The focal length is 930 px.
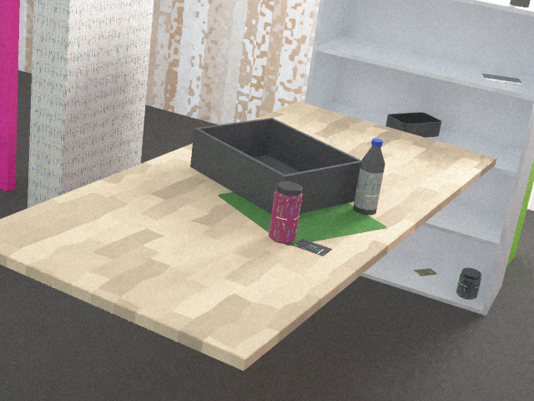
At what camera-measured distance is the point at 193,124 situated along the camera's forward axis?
17.526ft

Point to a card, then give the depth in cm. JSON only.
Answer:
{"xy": [312, 247], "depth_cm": 231.8}

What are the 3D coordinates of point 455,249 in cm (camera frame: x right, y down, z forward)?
(79.9, 20.6, 392.7)

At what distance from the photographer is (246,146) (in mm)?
2834

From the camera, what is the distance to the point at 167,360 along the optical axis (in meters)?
3.054

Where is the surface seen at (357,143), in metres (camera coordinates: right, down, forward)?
(0.306, -0.193, 3.137)

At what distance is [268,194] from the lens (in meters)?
2.477

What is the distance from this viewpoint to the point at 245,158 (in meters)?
2.526

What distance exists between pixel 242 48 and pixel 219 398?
272.8 centimetres

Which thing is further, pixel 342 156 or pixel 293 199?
pixel 342 156

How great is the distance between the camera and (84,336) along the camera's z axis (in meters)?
3.125

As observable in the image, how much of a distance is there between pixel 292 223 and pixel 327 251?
11.3 cm

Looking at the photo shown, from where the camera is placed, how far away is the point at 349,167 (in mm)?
2572

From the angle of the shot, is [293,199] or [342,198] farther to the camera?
[342,198]

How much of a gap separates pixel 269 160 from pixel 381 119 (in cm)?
108.9

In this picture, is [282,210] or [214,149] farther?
[214,149]

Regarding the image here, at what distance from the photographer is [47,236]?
219.1cm

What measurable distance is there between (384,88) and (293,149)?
45.66 inches
